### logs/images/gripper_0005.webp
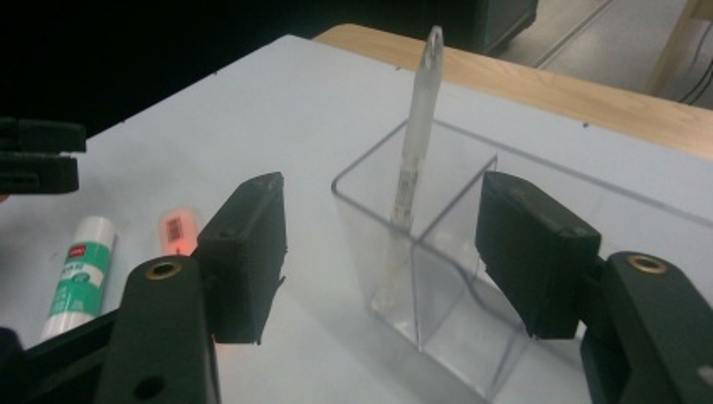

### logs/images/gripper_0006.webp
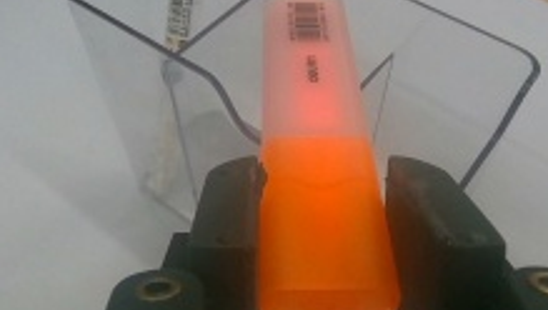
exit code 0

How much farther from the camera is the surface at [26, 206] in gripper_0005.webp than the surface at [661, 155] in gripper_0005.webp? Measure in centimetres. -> 5.7 cm
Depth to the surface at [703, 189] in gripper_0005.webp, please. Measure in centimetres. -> 24.7 cm
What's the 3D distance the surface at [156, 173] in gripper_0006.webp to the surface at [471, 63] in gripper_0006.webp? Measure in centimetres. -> 12.5 cm
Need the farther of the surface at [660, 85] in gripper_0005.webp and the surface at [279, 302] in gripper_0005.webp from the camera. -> the surface at [660, 85] in gripper_0005.webp
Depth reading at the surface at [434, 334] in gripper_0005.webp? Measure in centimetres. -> 16.9 cm
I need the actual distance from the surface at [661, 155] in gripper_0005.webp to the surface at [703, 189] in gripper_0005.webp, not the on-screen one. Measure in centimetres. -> 3.8 cm
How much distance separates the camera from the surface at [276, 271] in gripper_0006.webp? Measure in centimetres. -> 8.8 cm
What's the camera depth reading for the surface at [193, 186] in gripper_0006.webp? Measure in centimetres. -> 20.2 cm
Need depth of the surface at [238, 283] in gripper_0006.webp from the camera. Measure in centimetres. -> 7.7 cm
